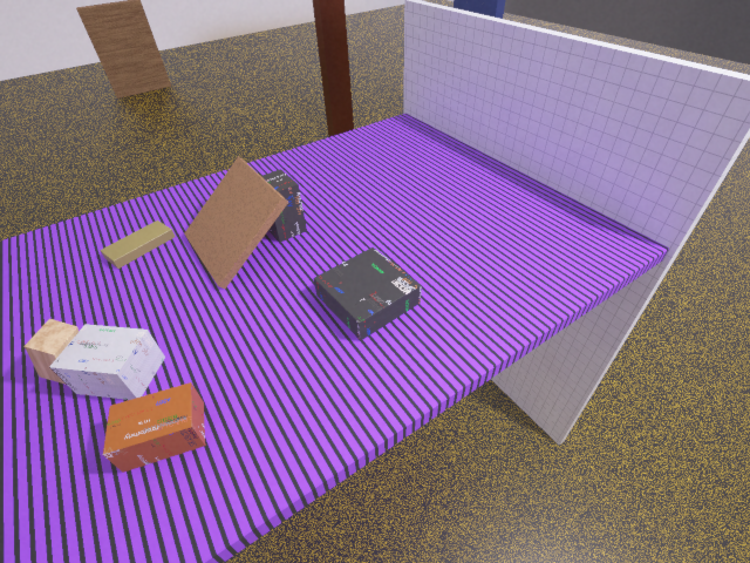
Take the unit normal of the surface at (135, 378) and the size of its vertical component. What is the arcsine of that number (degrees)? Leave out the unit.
0
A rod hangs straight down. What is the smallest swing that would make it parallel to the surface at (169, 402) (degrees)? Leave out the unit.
90
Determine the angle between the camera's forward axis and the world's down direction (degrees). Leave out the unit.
46
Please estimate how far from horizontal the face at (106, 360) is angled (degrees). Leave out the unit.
0
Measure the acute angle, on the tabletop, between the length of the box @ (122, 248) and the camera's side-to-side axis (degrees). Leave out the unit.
51
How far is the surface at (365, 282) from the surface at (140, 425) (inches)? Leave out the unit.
12.5
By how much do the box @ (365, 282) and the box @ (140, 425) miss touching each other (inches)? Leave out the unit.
8.0
